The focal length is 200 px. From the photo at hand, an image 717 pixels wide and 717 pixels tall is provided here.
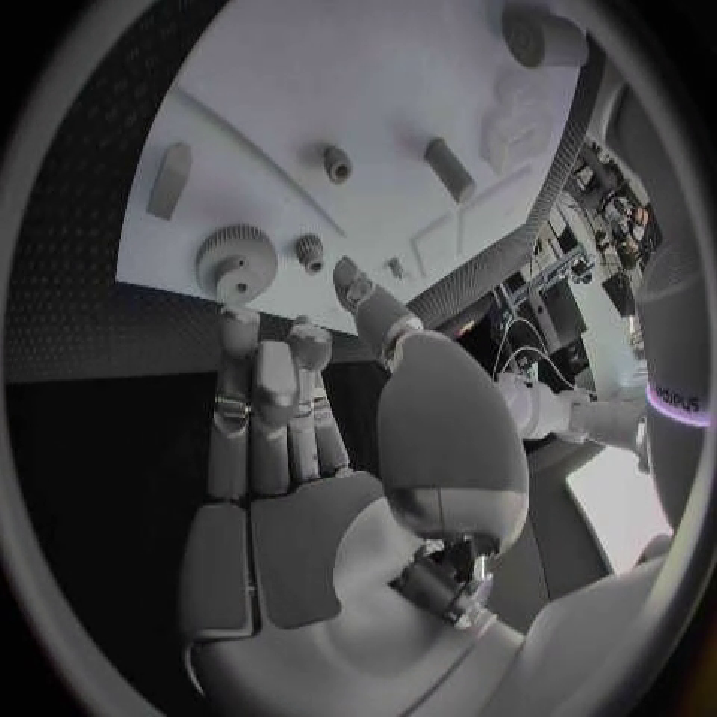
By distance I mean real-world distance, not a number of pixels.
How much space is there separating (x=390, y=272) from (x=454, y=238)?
92 millimetres

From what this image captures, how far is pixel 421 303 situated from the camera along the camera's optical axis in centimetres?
41.9

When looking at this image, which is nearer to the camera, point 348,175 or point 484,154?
point 348,175

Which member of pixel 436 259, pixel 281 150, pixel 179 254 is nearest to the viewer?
pixel 281 150

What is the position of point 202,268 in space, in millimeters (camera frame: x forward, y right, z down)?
(106, -99, -47)

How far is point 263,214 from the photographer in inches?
4.28

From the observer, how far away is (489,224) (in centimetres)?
22.3

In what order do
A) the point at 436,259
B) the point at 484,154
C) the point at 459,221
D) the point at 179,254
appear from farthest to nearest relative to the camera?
the point at 436,259 > the point at 459,221 > the point at 484,154 > the point at 179,254

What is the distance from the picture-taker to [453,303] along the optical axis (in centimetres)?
54.5

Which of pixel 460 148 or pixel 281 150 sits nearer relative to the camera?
pixel 281 150

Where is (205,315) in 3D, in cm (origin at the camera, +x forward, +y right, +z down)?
(15.8, -13.8, -3.1)

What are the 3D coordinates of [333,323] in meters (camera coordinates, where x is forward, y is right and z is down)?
(0.300, -0.028, -0.041)

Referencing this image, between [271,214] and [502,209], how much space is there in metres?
0.28

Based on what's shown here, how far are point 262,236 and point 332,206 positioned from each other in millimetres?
49

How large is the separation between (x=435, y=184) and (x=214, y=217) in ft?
0.52

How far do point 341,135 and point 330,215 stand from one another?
0.05 meters

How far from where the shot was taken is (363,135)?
3.13 inches

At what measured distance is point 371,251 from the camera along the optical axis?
0.19 m

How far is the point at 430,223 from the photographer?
18.7 centimetres

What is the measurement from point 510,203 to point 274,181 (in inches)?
11.29

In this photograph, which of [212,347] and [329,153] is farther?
[212,347]

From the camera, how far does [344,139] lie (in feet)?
0.26

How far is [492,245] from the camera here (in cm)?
29.9
